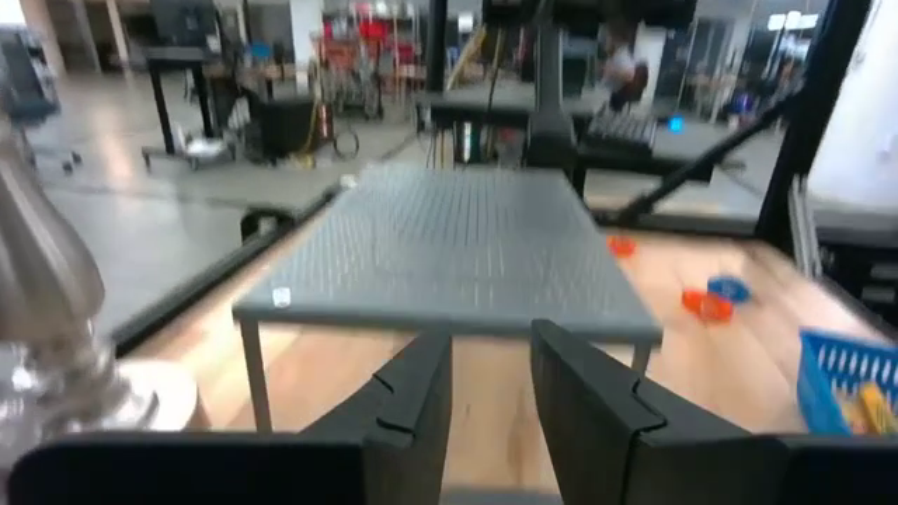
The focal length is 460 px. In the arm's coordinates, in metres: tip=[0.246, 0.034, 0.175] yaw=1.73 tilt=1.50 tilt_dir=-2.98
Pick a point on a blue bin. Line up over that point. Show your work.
Blue bin: pixel (843, 364)
Where the gripper would land: below the image
Error right in the image: about 0.305 m
Error up in the image: about 0.203 m
Image right, in the arm's axes = (cos(yaw), sin(yaw)) = (cos(1.73), sin(1.73)) = (-0.159, 0.987)
Image up, in the arm's axes = (-sin(yaw), cos(yaw)) = (-0.987, -0.159)
Move = error right * image right + error up * image up = 0.305 * (-0.159, 0.987) + 0.203 * (-0.987, -0.159) = (-0.249, 0.269) m
New position = tip + move = (0.246, 0.034) + (-0.249, 0.269) = (-0.003, 0.303) m
Length of the move = sqrt((-0.249)^2 + 0.269^2) = 0.367 m
Already lined up (within 0.02 m)? 0.367 >= 0.02, so no
